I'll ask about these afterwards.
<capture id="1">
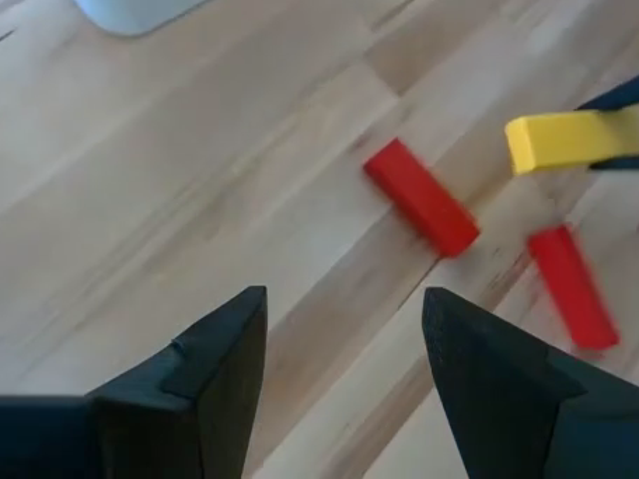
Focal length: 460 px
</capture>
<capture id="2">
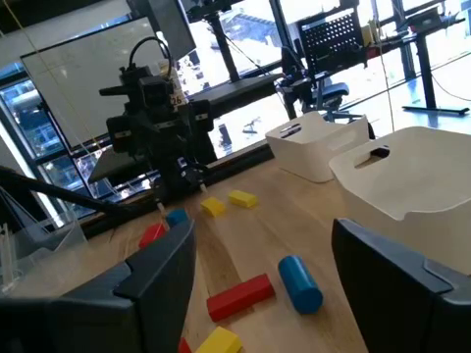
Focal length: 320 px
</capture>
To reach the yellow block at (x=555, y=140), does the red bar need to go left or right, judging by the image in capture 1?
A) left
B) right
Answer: B) right
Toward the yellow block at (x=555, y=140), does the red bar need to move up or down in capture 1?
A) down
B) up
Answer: B) up
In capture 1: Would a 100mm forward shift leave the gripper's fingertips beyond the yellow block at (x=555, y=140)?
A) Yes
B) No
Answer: B) No
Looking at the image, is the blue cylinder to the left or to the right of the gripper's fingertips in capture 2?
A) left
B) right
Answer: B) right
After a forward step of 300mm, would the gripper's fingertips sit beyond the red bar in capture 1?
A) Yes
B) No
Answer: A) Yes
